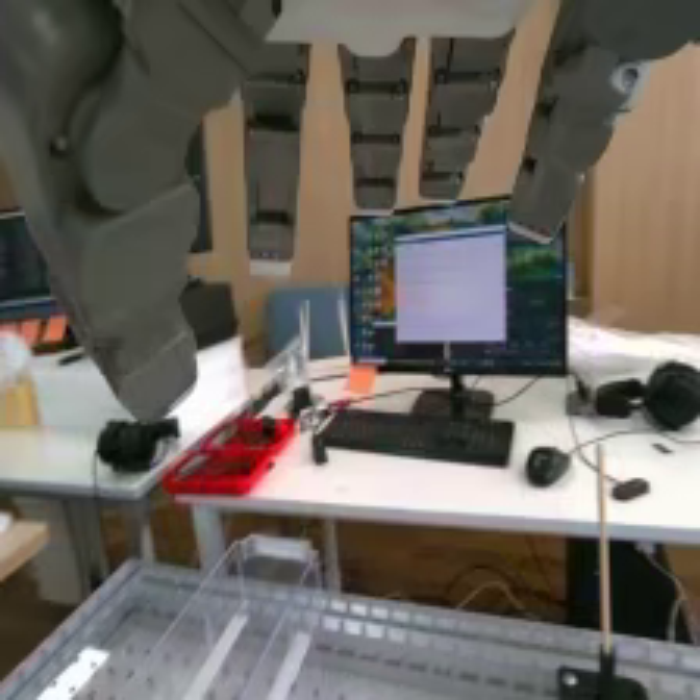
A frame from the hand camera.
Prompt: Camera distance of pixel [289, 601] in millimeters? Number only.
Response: 454

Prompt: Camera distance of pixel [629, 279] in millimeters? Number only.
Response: 2261

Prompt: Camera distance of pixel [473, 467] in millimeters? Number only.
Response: 857

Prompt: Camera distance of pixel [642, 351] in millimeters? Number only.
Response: 987

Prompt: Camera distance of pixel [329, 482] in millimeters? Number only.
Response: 870

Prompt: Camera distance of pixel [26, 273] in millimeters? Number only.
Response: 1697

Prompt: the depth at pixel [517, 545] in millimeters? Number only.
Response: 1834

